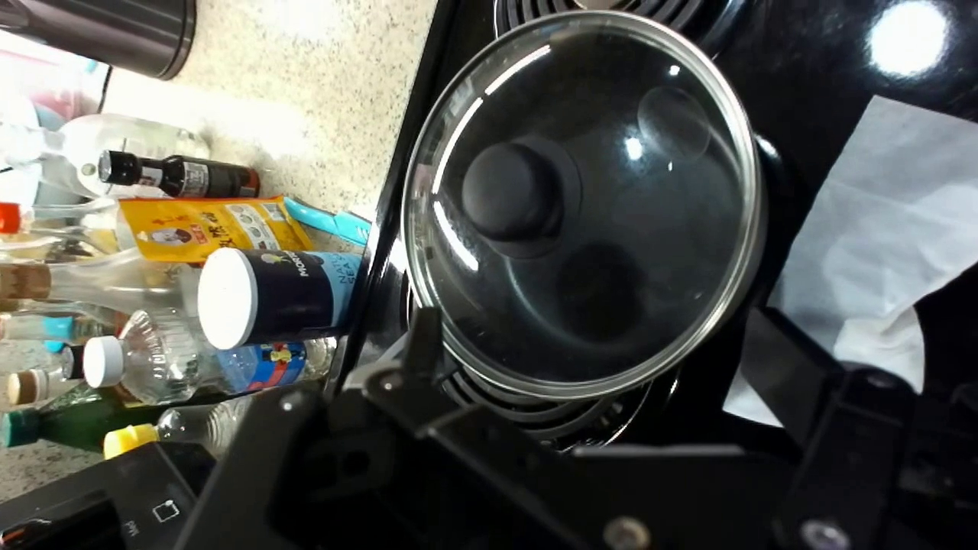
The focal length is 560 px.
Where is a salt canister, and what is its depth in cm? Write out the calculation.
Location: (290, 297)
Opposite edges: (197, 298), (348, 303)
Span in pixels = sqrt((348 - 197)**2 + (303 - 298)**2) = 151 px
Real span ~ 13.0 cm
Depth = focal length * real span / span in pixels = 560 * 13.0 / 151 = 48.2 cm
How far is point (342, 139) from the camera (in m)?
0.600
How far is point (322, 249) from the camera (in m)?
0.619
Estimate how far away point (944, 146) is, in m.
0.270
